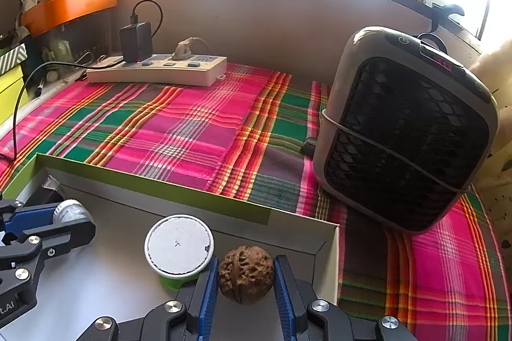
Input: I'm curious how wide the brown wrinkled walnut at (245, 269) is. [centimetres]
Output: 2.5 cm
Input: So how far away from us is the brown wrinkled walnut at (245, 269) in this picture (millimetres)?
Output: 103 mm
